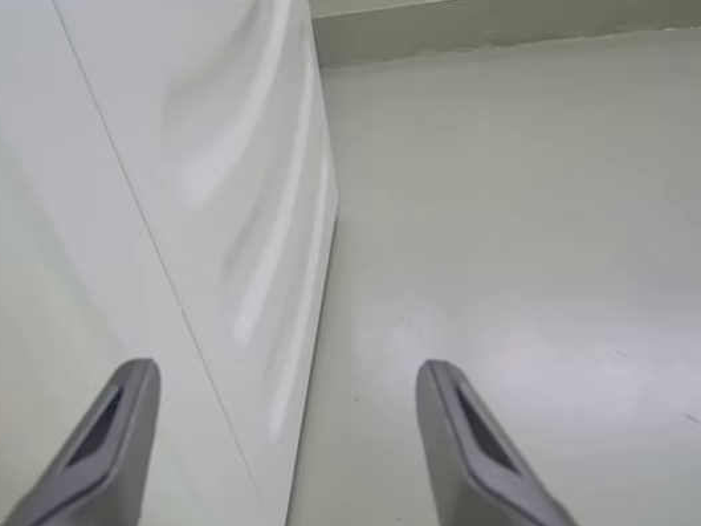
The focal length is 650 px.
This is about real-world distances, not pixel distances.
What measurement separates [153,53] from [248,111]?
0.125m

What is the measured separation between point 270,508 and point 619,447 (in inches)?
9.28

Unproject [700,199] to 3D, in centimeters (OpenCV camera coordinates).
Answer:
(31.4, -5.8, 63.7)

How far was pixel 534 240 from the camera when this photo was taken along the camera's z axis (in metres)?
0.624

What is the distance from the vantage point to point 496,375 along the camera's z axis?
51.2 centimetres

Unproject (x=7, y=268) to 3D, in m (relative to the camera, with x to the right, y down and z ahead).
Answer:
(-0.101, 0.001, 0.180)

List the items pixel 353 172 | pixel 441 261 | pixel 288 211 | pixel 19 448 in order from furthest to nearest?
pixel 353 172
pixel 441 261
pixel 288 211
pixel 19 448

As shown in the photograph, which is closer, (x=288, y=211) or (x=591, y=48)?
(x=288, y=211)

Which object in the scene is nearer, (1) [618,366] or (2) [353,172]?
(1) [618,366]

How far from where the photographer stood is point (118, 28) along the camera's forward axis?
21.4 cm

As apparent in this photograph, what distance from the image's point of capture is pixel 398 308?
57.9 cm

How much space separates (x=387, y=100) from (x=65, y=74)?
700 mm

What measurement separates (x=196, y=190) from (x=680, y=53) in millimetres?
750

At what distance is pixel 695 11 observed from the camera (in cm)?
86.7

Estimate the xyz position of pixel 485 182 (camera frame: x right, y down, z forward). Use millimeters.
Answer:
(136, -83, 699)

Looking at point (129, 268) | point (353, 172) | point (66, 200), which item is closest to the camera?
point (66, 200)

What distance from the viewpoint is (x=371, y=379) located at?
0.521 meters

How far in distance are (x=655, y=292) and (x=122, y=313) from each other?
469 millimetres

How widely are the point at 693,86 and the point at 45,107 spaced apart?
777 millimetres

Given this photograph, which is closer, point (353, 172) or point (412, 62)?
point (353, 172)

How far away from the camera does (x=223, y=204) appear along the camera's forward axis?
314mm

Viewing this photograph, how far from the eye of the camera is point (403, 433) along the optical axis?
18.88 inches

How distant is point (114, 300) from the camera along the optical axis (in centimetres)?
20.8
